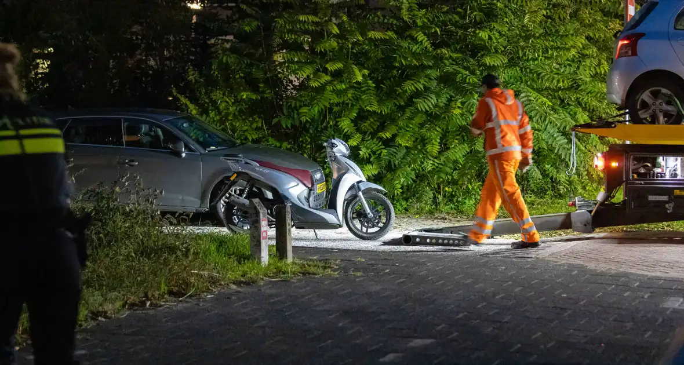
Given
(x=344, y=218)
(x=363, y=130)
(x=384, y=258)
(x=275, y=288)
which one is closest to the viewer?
(x=275, y=288)

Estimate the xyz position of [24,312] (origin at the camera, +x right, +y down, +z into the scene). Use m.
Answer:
(-2.24, 0.91, 6.24)

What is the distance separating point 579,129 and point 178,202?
16.7 ft

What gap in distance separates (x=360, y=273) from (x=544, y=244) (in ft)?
10.4

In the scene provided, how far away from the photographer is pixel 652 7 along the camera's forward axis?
10.2 m

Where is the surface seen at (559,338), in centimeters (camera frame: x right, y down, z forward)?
(142, 102, 578)

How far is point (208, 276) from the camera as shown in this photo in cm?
766

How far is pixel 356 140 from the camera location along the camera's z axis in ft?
44.7

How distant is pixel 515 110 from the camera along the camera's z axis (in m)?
9.80

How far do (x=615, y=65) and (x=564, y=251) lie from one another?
2.43m

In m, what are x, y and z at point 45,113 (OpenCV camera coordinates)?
(-1.34, -0.31, 4.02)

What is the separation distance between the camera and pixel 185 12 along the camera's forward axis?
16.0 metres

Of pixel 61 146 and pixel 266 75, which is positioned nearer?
pixel 61 146

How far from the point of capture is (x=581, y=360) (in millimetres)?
5277

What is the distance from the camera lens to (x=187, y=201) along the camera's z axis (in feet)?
37.1

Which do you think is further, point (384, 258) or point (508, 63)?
point (508, 63)

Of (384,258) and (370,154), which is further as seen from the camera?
(370,154)

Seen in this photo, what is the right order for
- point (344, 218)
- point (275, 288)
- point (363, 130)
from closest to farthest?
point (275, 288)
point (344, 218)
point (363, 130)

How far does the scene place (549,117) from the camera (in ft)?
44.2

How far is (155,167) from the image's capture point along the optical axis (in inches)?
446

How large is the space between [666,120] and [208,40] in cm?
908

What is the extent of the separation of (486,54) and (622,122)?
146 inches

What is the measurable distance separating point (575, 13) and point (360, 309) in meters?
9.77
